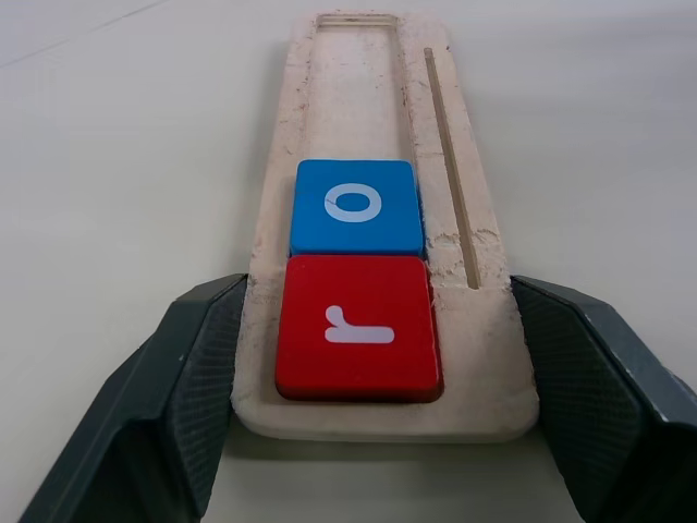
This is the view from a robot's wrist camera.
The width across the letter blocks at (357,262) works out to 3 centimeters.
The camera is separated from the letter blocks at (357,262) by 10 centimeters.
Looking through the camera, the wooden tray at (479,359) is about 9 centimeters away.
